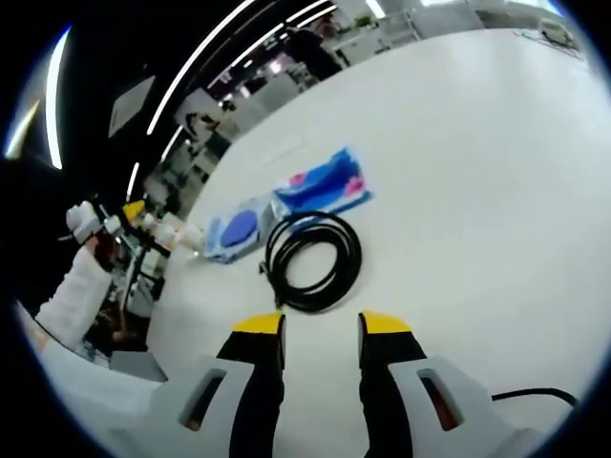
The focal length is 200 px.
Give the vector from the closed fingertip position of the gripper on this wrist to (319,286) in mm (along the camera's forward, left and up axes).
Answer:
(62, 9, -6)

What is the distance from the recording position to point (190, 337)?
0.29 metres

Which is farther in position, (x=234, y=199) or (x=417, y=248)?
(x=234, y=199)

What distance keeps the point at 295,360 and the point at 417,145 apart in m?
0.29

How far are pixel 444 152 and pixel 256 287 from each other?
0.982ft

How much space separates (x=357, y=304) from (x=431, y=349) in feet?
0.26

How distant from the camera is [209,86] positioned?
271.6 centimetres

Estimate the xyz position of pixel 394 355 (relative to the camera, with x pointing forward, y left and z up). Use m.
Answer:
(0.067, -0.032, -0.055)

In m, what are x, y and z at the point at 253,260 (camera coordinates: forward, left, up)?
(0.298, 0.098, -0.056)

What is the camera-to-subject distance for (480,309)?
0.335 ft

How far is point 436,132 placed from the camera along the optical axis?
0.723 feet

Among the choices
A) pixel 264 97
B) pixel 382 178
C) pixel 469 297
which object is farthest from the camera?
pixel 264 97

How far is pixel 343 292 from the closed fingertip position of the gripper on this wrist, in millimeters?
48

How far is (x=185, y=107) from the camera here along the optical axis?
3.06 m

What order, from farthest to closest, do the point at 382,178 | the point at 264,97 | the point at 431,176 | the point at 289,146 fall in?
the point at 264,97, the point at 289,146, the point at 382,178, the point at 431,176

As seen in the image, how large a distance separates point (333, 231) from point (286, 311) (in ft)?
0.34

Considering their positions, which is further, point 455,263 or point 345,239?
point 345,239

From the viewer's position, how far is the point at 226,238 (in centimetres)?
37.4

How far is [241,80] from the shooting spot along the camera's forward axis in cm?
273.2

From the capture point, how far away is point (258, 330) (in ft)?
0.27

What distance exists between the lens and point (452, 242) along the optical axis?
145mm

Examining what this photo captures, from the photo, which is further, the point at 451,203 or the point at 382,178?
the point at 382,178

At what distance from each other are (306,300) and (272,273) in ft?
0.19

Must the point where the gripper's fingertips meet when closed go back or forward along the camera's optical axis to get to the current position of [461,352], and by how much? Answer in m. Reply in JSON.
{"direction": "back", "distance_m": 0.034}

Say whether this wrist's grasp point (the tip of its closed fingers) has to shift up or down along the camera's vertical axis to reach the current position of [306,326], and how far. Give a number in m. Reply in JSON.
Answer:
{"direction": "down", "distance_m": 0.047}

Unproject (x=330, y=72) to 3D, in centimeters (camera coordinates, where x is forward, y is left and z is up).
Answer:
(215.9, -18.4, 200.8)

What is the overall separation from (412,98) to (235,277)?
0.45 m
